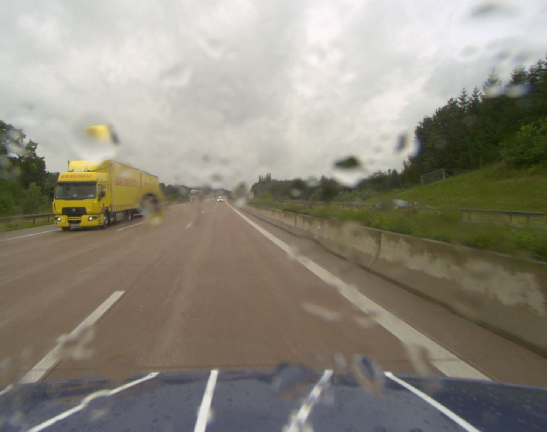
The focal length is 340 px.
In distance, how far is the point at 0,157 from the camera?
1821 inches

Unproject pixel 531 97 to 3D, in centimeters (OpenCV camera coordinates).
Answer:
(3297, -1577, 5073)

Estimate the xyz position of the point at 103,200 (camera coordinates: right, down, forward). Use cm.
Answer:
(-929, -80, 1688)

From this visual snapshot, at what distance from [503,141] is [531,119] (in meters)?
8.17

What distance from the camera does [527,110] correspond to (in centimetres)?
5075

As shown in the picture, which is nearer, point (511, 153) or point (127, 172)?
point (127, 172)

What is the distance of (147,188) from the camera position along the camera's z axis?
28125mm

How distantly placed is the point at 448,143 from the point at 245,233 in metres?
55.5

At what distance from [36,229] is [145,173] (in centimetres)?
1036

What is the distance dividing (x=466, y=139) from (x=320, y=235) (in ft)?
187

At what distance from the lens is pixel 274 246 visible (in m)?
11.5

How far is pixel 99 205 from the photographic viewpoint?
640 inches

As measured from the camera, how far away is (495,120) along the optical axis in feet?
181

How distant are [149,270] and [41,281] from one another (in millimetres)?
2305

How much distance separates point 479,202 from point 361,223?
119 feet

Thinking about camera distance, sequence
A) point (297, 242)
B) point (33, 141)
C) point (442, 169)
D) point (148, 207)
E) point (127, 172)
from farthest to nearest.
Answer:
point (442, 169), point (33, 141), point (148, 207), point (127, 172), point (297, 242)

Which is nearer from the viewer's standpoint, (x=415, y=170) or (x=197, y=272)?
(x=197, y=272)

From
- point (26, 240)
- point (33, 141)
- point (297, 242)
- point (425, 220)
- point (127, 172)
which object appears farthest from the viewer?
point (33, 141)

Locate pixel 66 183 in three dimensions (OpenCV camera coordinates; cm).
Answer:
(-1093, -170, 1601)

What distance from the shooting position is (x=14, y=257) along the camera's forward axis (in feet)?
30.4

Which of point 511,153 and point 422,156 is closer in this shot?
point 511,153

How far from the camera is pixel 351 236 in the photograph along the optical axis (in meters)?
8.33

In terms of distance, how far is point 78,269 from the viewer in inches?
302
